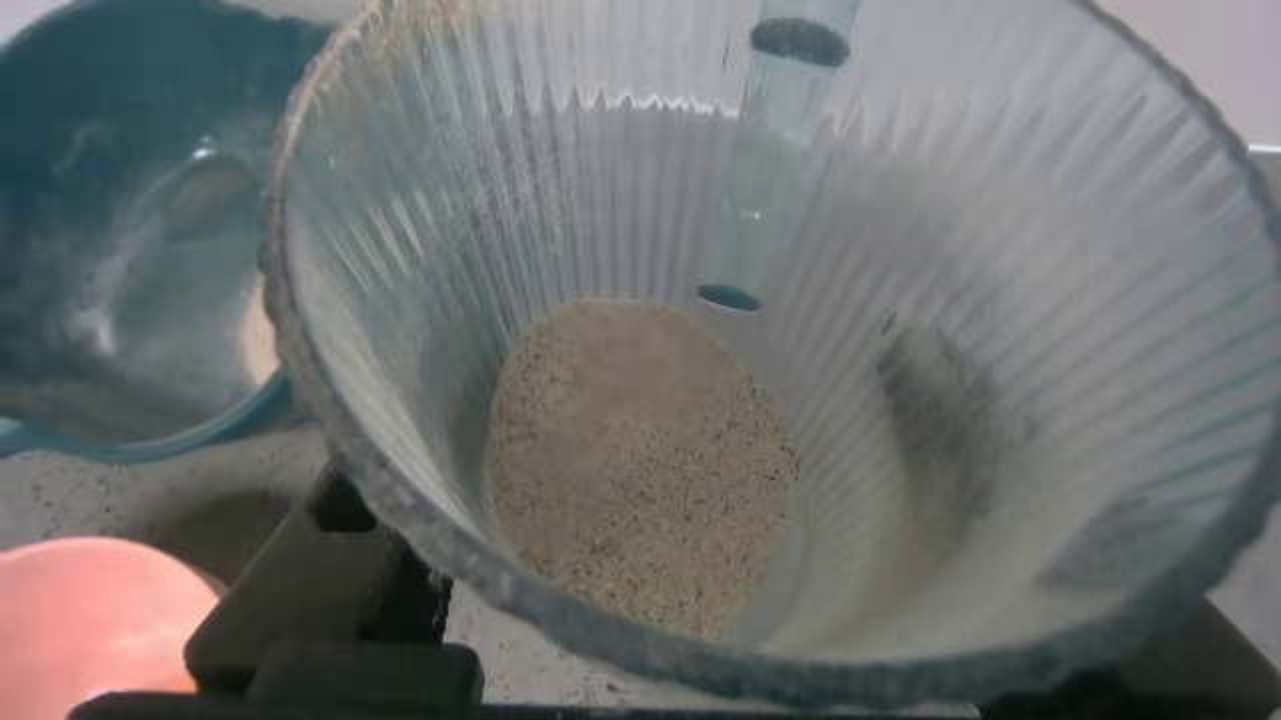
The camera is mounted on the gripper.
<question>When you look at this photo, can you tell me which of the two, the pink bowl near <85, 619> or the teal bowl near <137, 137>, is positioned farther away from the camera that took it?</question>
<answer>the teal bowl</answer>
